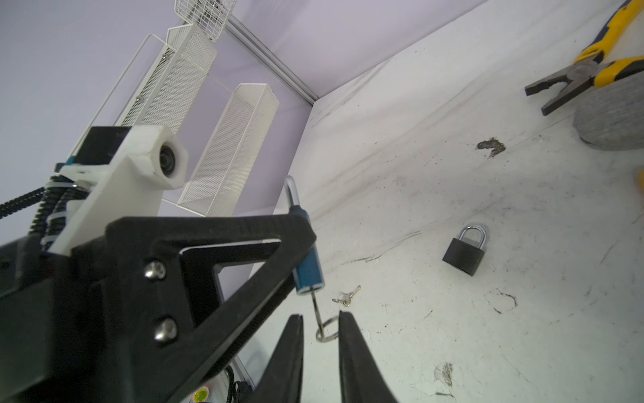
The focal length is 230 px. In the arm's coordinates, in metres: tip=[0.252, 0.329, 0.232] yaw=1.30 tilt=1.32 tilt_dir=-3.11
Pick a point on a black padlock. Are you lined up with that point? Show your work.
Black padlock: at (463, 254)
Going straight down, the gripper lands at: (495, 364)
Error right in the picture ≈ 0.015 m (measured in the arm's xy plane; from this camera angle, the point appears left of the landing spot)
Error up in the picture ≈ 0.090 m
Picture right, in the arm's axes = (cos(yaw), sin(yaw)) = (cos(1.30), sin(1.30)) = (0.267, 0.964)
Picture up, in the arm's axes = (-sin(yaw), cos(yaw)) = (-0.964, 0.267)
Move = error right × picture right + error up × picture up = 0.015 × (0.267, 0.964) + 0.090 × (-0.964, 0.267) = (-0.083, 0.038) m
Target = tip + move = (0.252, 0.329) + (-0.083, 0.038) = (0.169, 0.367) m
Length of the move = √((-0.083)² + 0.038²) = 0.091 m
Lined up (within 0.02 m)? 0.091 ≥ 0.02, so no
